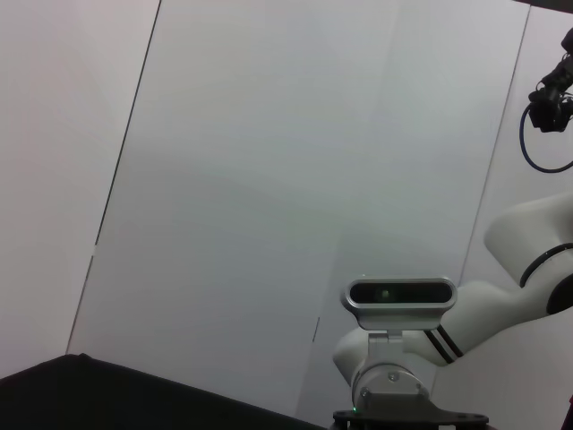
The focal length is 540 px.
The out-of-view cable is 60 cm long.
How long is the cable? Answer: The cable is 60 cm long.
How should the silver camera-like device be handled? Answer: Hold it by its metal housing and avoid touching or scratching the dark front.
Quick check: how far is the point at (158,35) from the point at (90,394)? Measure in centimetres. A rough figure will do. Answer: About 53 cm apart.
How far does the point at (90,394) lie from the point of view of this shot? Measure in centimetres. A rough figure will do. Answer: About 74 cm.
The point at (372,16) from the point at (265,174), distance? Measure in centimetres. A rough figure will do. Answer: approx 30 cm
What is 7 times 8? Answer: 7 times 8 is 56.
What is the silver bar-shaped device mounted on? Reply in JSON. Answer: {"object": "silver bar-shaped device", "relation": "on", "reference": "white robot arm"}
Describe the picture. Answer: A white robot arm with black bands and a silver camera-like bar mounted on it appears in front of pale wall panels, with a black surface along the bottom left.
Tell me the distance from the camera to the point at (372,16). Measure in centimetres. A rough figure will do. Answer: Roughly 87 cm.
